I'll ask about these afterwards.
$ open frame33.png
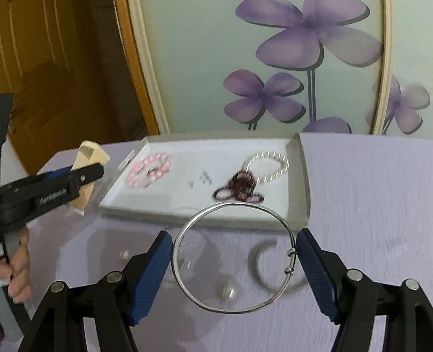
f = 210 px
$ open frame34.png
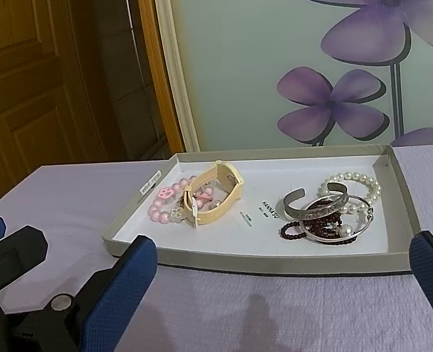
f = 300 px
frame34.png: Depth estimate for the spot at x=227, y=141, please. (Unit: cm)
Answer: About 82.8 centimeters
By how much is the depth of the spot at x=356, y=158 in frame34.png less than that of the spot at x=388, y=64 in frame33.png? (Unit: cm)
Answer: 11.4 centimeters
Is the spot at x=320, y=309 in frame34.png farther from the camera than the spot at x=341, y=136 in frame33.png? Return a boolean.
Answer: False
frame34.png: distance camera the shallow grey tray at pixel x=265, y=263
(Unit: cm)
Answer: About 23.1 centimeters
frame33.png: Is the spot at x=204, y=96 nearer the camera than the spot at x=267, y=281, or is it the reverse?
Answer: The spot at x=267, y=281
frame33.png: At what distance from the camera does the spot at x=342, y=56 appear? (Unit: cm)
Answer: About 51.5 centimeters
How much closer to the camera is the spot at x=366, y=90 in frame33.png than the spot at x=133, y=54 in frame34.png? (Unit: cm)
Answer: 171.1 centimeters
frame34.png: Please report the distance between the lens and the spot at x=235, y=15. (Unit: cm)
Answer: About 64.6 centimeters
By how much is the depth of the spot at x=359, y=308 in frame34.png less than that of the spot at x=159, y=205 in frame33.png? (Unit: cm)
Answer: 10.7 centimeters
